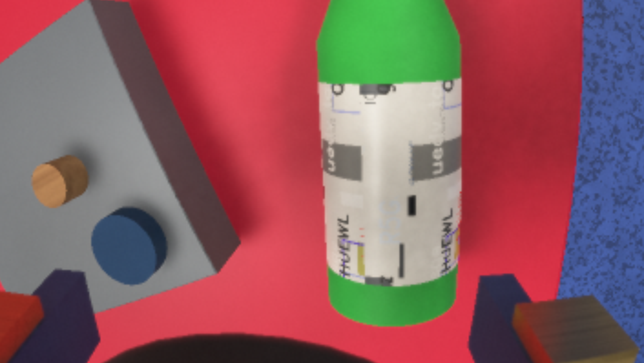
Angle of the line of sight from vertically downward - 18 degrees
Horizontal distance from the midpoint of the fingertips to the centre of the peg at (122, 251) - 0.066 meters
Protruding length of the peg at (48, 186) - 0.015 meters
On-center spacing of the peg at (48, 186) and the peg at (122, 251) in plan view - 0.036 meters
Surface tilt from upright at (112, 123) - 90 degrees
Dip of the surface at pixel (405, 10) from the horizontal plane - 27 degrees
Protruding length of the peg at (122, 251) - 0.010 meters
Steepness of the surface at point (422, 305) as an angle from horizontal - 25 degrees
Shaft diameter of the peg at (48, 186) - 0.017 meters
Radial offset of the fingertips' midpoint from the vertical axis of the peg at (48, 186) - 0.095 meters
